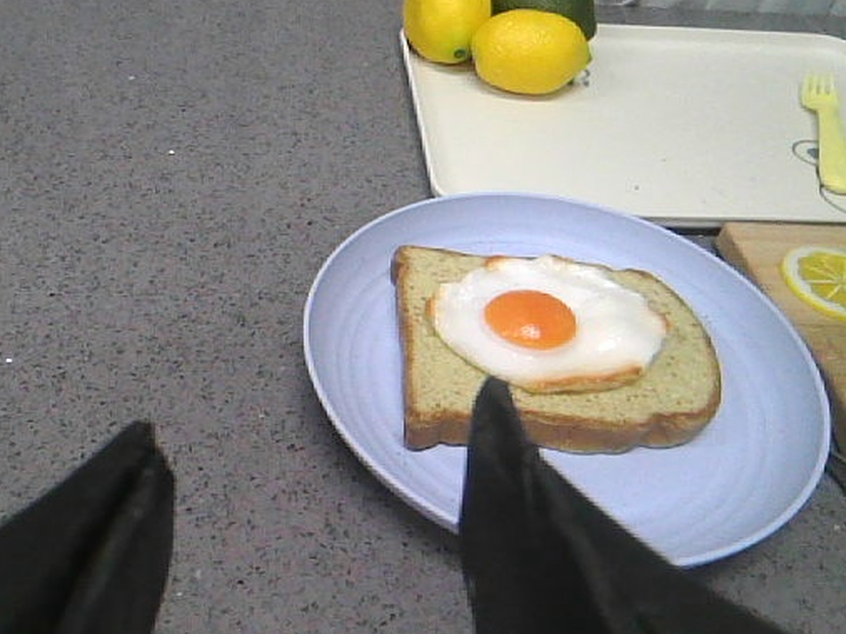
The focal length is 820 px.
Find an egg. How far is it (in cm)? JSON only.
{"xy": [544, 324], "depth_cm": 36.0}
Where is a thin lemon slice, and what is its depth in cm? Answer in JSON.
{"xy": [826, 277], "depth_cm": 42.5}
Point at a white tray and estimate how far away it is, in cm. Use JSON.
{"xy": [683, 129], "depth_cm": 57.2}
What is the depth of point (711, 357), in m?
0.370
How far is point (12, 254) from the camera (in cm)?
43.5
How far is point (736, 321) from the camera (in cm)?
39.4
